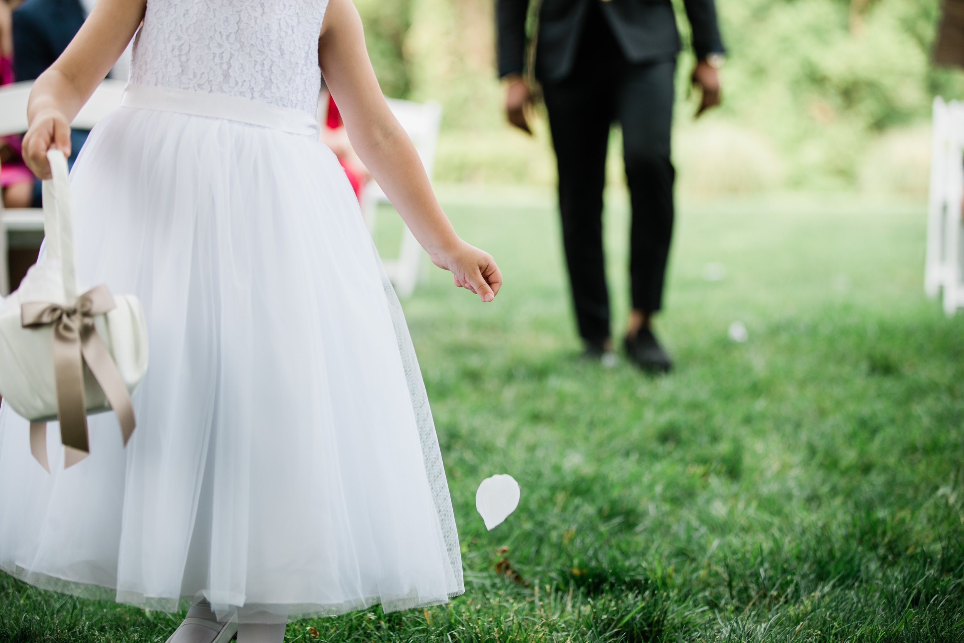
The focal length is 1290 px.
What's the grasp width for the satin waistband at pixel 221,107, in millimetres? about 28mm
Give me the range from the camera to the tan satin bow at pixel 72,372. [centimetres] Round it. about 128cm
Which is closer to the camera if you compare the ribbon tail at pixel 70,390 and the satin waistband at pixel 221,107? the ribbon tail
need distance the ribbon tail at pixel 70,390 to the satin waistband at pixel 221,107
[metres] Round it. about 0.42m
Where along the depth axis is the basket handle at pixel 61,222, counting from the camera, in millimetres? about 1320mm
